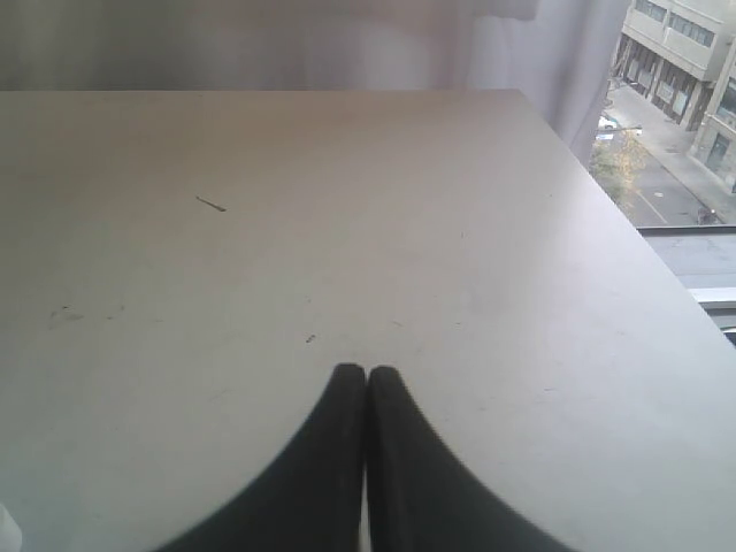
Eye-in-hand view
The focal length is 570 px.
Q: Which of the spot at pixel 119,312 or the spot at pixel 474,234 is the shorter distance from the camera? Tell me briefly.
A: The spot at pixel 119,312.
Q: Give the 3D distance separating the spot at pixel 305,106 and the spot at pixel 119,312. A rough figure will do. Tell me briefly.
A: Just about 35 centimetres.
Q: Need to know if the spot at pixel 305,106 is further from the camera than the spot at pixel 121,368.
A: yes
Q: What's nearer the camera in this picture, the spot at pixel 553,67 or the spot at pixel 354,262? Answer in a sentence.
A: It looks like the spot at pixel 354,262 is nearer.
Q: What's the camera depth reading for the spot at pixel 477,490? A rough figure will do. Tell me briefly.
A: 7 centimetres from the camera.
